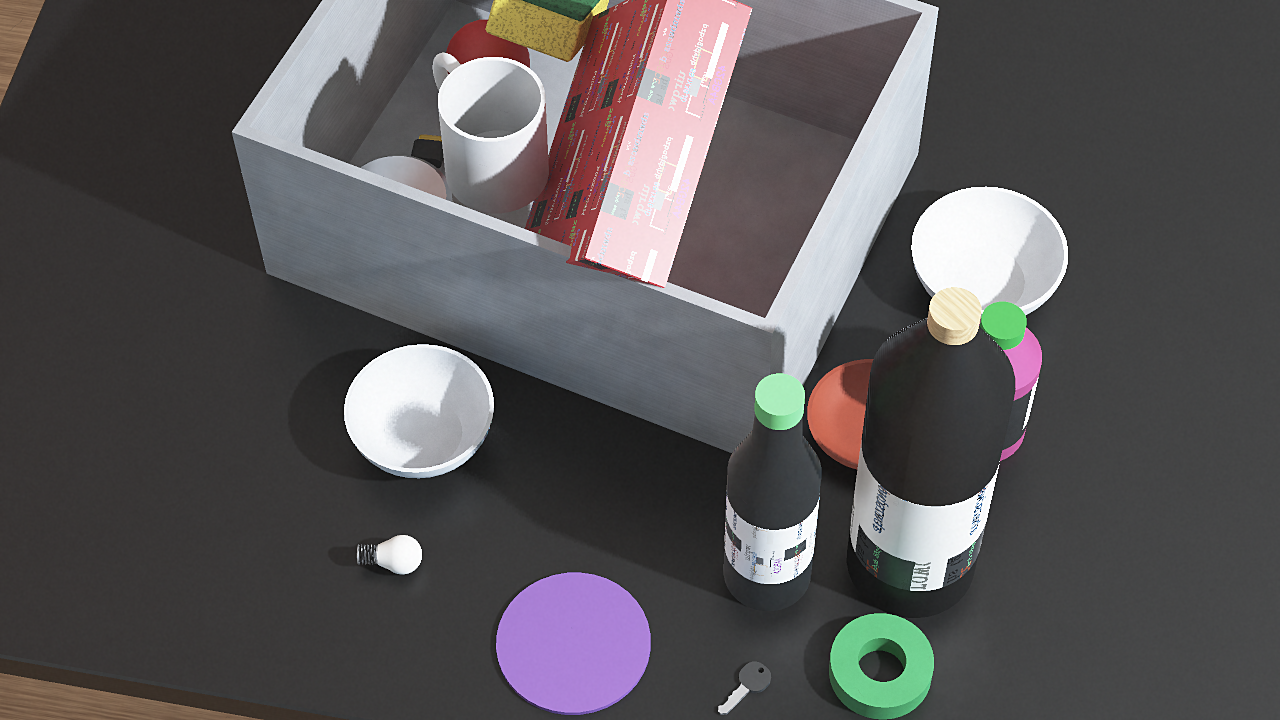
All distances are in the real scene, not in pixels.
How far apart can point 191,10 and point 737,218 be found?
0.479 meters

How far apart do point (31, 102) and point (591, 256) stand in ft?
1.848

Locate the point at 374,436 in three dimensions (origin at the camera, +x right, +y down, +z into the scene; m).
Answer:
(-0.187, 0.054, 1.713)

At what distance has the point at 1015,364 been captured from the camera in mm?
1620

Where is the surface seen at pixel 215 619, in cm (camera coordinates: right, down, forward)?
(-28.8, 17.6, 164.8)

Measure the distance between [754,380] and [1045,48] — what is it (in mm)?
456

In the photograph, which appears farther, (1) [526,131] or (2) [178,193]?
(2) [178,193]

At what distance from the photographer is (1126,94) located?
1882mm

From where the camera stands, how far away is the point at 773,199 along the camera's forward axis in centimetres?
182.8

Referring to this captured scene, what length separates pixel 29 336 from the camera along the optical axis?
177.3 centimetres

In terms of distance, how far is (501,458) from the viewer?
5.620 ft

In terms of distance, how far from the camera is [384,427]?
1722mm

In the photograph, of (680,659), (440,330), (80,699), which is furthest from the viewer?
(80,699)

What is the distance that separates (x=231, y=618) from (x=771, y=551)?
0.373 m

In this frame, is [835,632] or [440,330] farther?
[440,330]

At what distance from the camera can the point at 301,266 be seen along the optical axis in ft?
5.801

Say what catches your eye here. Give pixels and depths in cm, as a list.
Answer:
- plug [429,149]: 184.2 cm
- bulb [392,554]: 164.5 cm

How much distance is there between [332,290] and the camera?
177.7 centimetres
